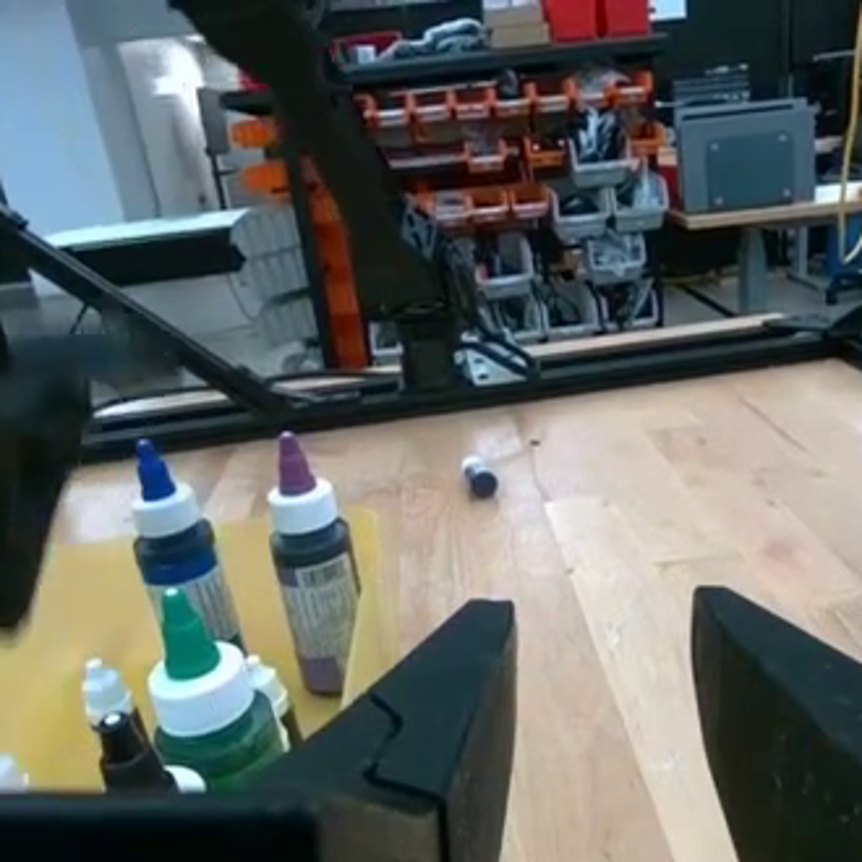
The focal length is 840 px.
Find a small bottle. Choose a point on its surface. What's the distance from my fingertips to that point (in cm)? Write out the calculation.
Where the fingertips would meet: pixel (606, 618), depth ≈ 10.9 cm
Small bottle: pixel (314, 557), depth ≈ 35.2 cm
Ahead = object depth − fingertip depth = 35.2 − 10.9 = 24.3 cm
Right of the fingertips ≈ -9.8 cm
Down from the fingertips ≈ 1.6 cm
Distance = √(ahead² + right² + down²) = √(24.3² + (-9.8)² + 1.6²) = 26.3 cm
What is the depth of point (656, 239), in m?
2.367
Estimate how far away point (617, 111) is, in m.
2.198
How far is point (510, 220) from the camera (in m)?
2.226
